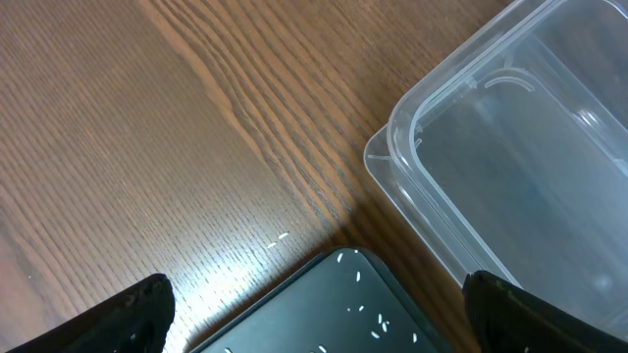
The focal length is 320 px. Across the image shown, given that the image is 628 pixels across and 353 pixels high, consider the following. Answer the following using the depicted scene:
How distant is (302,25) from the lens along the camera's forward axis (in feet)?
0.763

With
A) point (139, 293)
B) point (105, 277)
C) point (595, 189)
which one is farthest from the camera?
point (105, 277)

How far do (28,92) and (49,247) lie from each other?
123 mm

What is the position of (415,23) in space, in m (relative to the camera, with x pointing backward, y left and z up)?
(-0.226, -0.071, 0.110)

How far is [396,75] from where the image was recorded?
0.739ft

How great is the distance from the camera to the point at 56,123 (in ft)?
0.804

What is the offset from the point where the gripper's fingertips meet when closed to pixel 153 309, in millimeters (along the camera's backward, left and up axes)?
(10, 43, -2)

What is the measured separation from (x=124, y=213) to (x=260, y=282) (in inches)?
4.54

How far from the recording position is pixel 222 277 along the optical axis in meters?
0.229

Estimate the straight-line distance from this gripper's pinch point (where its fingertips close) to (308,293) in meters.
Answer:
0.133

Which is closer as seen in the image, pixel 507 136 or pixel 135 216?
pixel 507 136

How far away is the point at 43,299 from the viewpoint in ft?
0.785

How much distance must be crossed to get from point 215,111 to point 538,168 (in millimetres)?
230

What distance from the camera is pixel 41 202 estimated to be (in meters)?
0.243

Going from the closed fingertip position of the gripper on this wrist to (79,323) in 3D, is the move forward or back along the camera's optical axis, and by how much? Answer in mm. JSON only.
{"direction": "back", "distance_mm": 29}

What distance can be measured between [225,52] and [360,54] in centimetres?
10.0

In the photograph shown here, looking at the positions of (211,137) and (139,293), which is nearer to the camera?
(139,293)

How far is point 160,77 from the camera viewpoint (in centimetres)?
24.0

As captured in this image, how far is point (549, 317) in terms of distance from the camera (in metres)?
0.063

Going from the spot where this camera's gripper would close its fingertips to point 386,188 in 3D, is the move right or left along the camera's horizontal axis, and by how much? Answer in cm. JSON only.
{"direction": "right", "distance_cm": 4.9}

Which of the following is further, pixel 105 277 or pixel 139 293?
pixel 105 277

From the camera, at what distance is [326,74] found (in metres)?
0.229

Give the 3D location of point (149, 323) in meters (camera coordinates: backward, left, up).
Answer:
(-0.084, 0.045, -0.039)

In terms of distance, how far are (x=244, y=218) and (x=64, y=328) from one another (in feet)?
0.544

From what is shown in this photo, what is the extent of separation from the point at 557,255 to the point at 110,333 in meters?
0.251

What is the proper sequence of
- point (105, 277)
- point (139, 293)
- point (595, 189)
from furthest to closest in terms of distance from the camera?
point (105, 277), point (595, 189), point (139, 293)

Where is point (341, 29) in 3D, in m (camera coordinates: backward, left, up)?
(-0.230, -0.019, 0.107)
